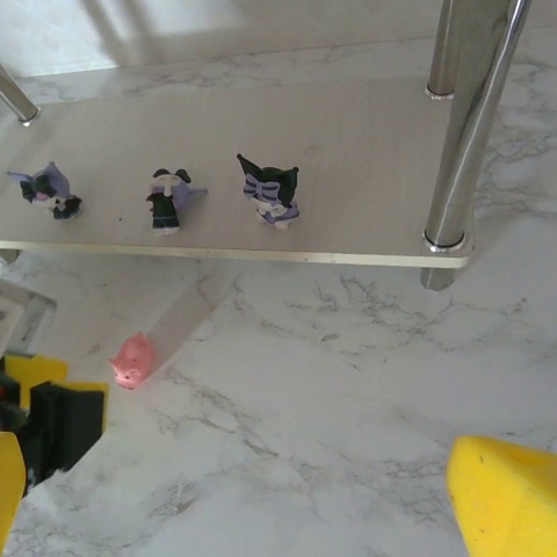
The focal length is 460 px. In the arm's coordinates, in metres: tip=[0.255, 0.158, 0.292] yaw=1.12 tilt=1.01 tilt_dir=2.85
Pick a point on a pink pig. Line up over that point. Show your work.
Pink pig: pixel (132, 364)
Where the gripper would land: (332, 534)
Offset right in the picture: about -0.156 m
Offset up in the picture: about 0.131 m
Picture right, in the arm's axes = (cos(yaw), sin(yaw)) = (cos(1.12), sin(1.12)) = (0.436, 0.900)
Picture up, in the arm's axes = (-sin(yaw), cos(yaw)) = (-0.900, 0.436)
Move = offset right * picture right + offset up * picture up = -0.156 * (0.436, 0.900) + 0.131 * (-0.900, 0.436) = (-0.186, -0.083) m
New position = tip + move = (0.255, 0.158) + (-0.186, -0.083) = (0.069, 0.075) m
Distance to move = sqrt((-0.186)^2 + (-0.083)^2) = 0.204 m
Lined up already (within 0.02 m)? 0.204 >= 0.02, so no
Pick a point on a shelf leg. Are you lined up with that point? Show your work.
Shelf leg: pixel (491, 23)
Where the gripper would land: (332, 534)
Offset right in the picture: about 0.103 m
Offset up in the picture: about 0.177 m
Picture right, in the arm's axes = (cos(yaw), sin(yaw)) = (cos(1.12), sin(1.12)) = (0.436, 0.900)
Picture up, in the arm's axes = (-sin(yaw), cos(yaw)) = (-0.900, 0.436)
Move = offset right * picture right + offset up * picture up = 0.103 * (0.436, 0.900) + 0.177 * (-0.900, 0.436) = (-0.114, 0.170) m
New position = tip + move = (0.255, 0.158) + (-0.114, 0.170) = (0.141, 0.328) m
Distance to move = sqrt((-0.114)^2 + 0.170^2) = 0.205 m
Lined up (within 0.02 m)? 0.205 >= 0.02, so no
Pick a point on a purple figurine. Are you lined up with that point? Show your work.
Purple figurine: pixel (44, 188)
Where the gripper would land: (332, 534)
Offset right in the picture: about -0.212 m
Offset up in the picture: about 0.263 m
Picture right, in the arm's axes = (cos(yaw), sin(yaw)) = (cos(1.12), sin(1.12)) = (0.436, 0.900)
Picture up, in the arm's axes = (-sin(yaw), cos(yaw)) = (-0.900, 0.436)
Move = offset right * picture right + offset up * picture up = -0.212 * (0.436, 0.900) + 0.263 * (-0.900, 0.436) = (-0.329, -0.076) m
New position = tip + move = (0.255, 0.158) + (-0.329, -0.076) = (-0.074, 0.082) m
Distance to move = sqrt((-0.329)^2 + (-0.076)^2) = 0.338 m
Lined up (within 0.02 m)? 0.338 >= 0.02, so no
